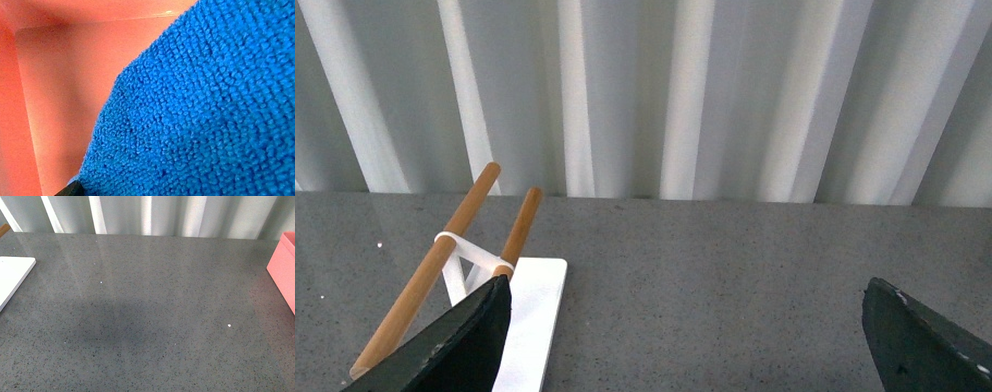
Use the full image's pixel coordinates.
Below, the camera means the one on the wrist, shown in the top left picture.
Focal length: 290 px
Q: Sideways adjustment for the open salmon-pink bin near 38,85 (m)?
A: My estimate is 0.151 metres to the left.
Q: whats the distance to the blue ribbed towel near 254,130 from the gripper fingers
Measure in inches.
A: Approximately 1.7 inches.
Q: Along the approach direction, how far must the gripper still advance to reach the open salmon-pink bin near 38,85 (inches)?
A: Looks like 8.0 inches.
